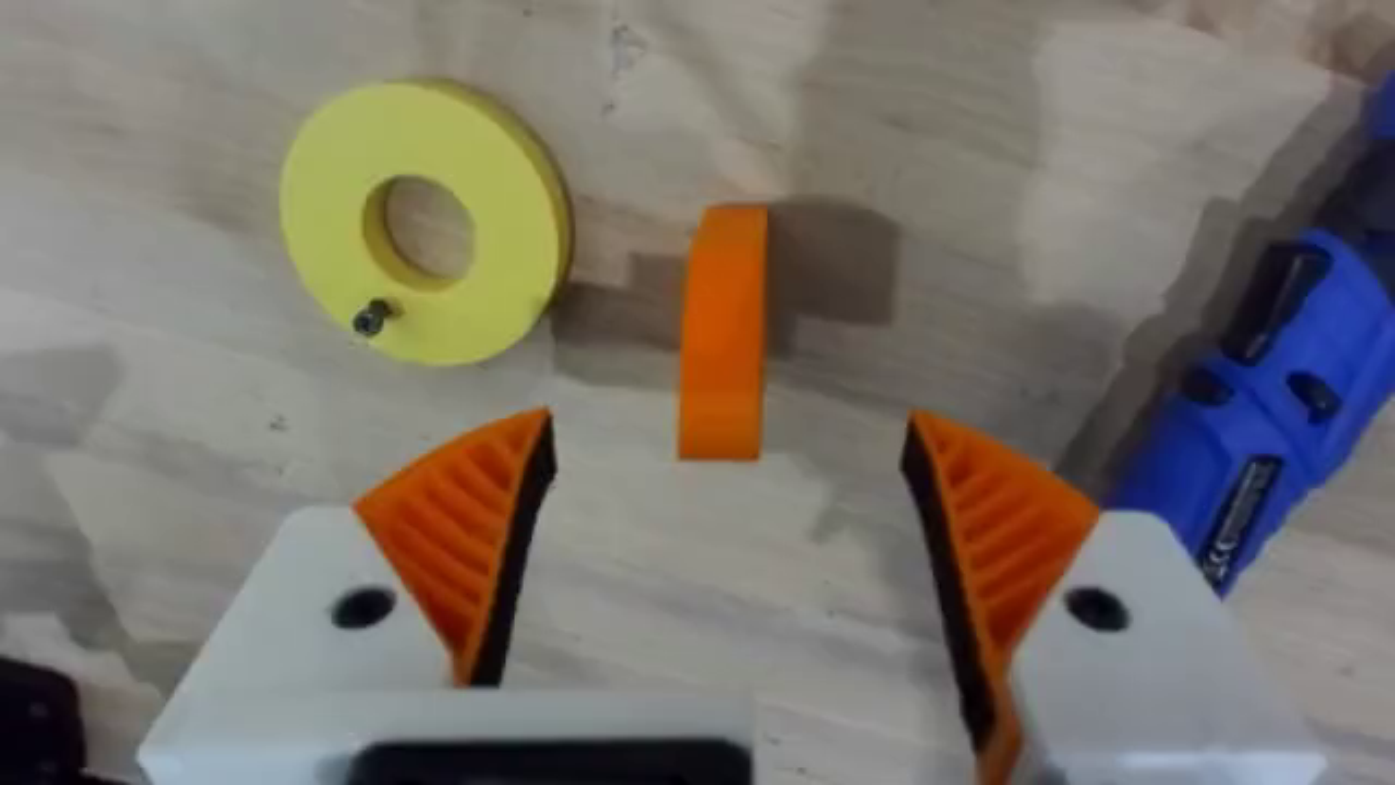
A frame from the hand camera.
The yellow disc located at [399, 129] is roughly 9.1 cm across.
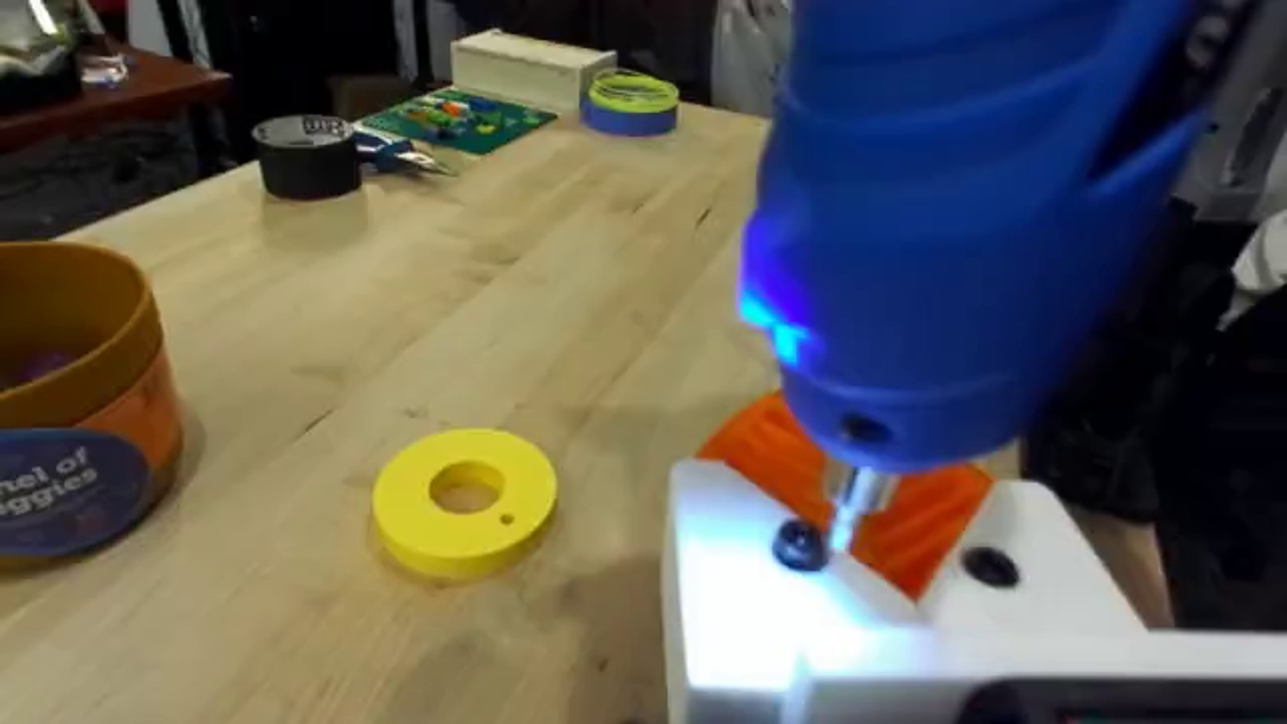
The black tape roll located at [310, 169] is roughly 8.3 cm across.
